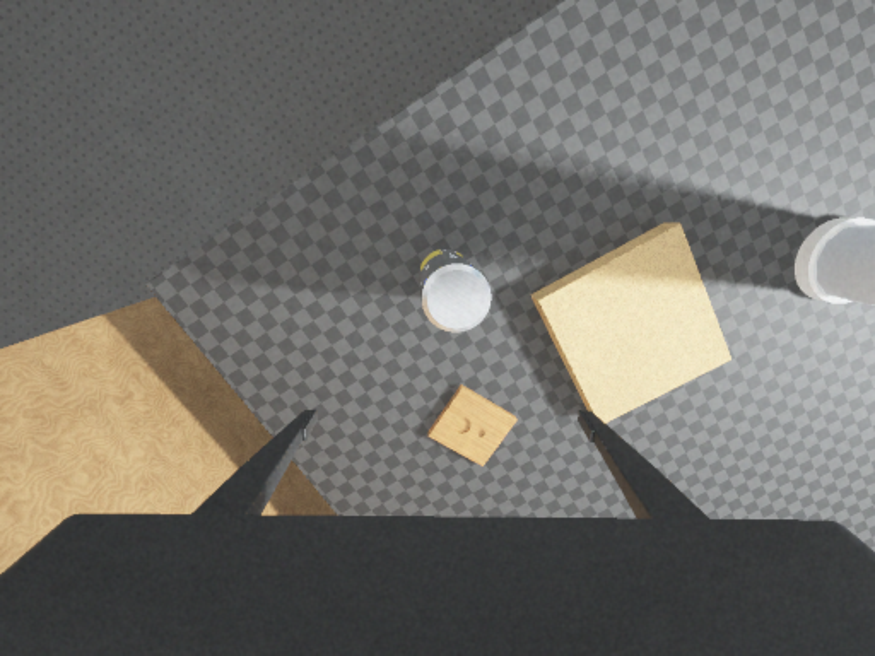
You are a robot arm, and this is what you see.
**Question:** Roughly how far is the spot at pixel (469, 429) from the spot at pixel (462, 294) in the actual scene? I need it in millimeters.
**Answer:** 220

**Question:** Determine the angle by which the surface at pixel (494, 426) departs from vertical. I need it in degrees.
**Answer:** 89

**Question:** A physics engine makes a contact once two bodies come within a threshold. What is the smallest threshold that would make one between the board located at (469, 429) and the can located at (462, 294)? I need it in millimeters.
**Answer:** 99

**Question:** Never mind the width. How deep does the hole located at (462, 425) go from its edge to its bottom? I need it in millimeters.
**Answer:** 4

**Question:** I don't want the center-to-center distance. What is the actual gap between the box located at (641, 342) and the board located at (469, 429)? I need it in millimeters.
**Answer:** 77

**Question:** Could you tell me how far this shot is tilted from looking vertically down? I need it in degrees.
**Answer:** 15

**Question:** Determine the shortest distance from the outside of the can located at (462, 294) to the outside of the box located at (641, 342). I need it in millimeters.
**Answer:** 68

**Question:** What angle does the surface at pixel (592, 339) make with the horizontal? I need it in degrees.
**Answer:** 0

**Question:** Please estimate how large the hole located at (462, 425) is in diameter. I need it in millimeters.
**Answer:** 20

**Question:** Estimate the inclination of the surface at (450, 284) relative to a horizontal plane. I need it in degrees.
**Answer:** 0

